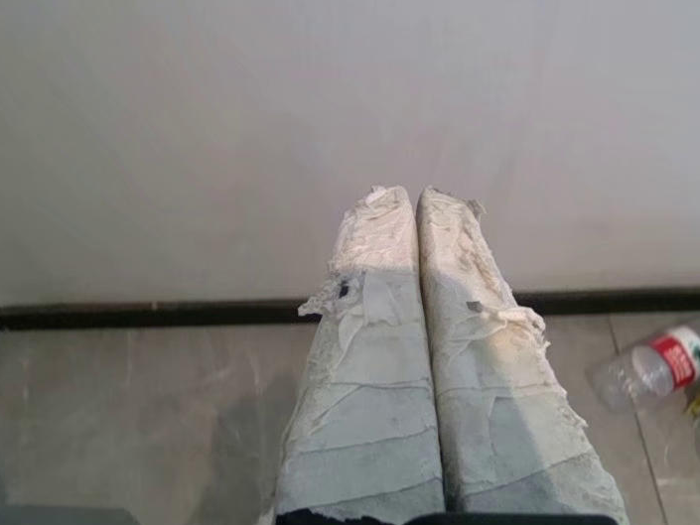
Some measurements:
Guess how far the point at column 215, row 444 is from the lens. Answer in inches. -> 29.5in
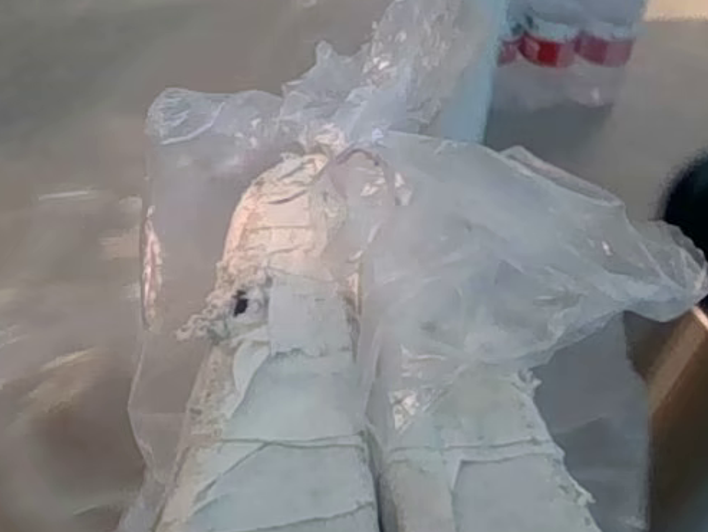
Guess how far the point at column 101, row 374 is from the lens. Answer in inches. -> 32.4in
